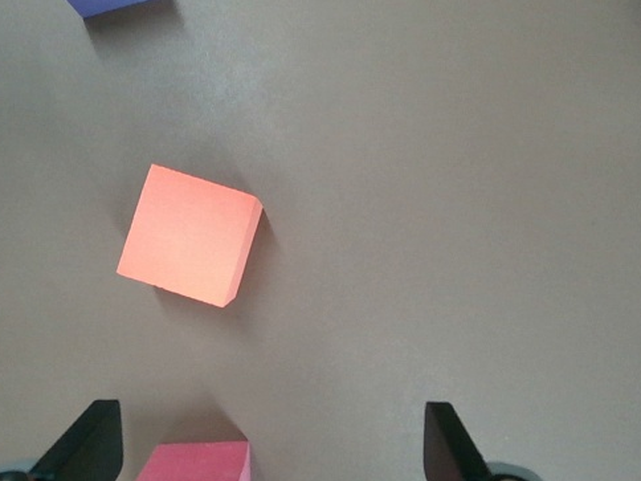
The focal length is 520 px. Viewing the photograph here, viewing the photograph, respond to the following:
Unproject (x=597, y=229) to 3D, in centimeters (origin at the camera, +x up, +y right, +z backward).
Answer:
(0.7, 18.4, -34.4)

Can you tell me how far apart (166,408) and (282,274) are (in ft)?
0.375

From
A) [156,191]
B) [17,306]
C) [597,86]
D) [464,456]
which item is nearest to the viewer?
[464,456]

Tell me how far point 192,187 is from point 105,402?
0.479 feet

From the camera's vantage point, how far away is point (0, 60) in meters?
0.323

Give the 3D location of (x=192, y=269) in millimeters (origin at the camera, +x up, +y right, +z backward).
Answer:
(-15, -68, -269)

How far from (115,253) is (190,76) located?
12.5 cm

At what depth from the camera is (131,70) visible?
1.075ft

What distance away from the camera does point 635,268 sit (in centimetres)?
34.5

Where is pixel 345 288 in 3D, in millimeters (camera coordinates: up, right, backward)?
(-31, 15, -334)

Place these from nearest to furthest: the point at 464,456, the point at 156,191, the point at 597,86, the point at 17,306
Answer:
1. the point at 464,456
2. the point at 156,191
3. the point at 17,306
4. the point at 597,86

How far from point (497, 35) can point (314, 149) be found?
0.144 m

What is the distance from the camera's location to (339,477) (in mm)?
333

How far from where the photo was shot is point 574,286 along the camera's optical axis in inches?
13.49

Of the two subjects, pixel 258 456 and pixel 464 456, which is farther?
pixel 258 456

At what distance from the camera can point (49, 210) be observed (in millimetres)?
324

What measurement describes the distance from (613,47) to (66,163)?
1.212ft

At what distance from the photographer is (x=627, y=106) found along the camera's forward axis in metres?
0.346

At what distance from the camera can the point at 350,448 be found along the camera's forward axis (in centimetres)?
33.3

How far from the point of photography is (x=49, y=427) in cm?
32.2

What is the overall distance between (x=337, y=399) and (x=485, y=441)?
10.1cm

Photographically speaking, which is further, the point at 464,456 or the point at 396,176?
the point at 396,176

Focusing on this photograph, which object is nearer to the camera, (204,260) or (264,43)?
(204,260)
